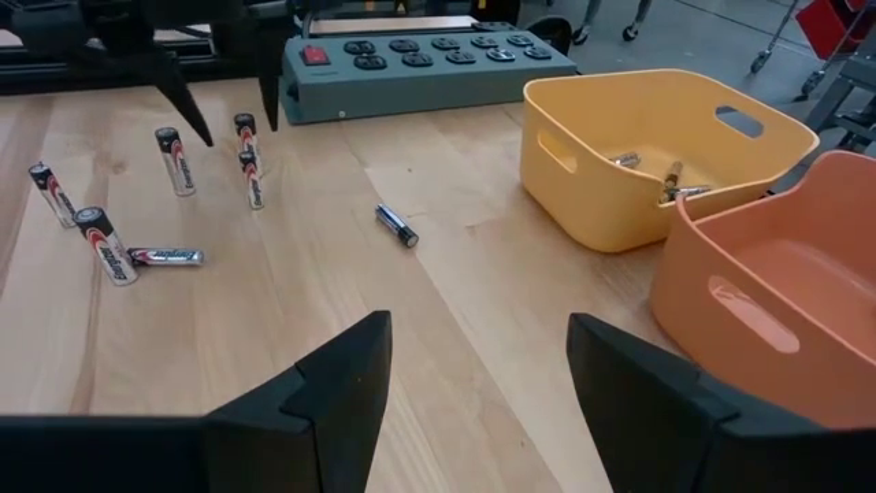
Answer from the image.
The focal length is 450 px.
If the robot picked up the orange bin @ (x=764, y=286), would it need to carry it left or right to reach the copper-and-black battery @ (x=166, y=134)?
Left
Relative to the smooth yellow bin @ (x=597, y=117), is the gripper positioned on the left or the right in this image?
Left
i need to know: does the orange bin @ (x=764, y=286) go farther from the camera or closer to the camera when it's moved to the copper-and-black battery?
Farther
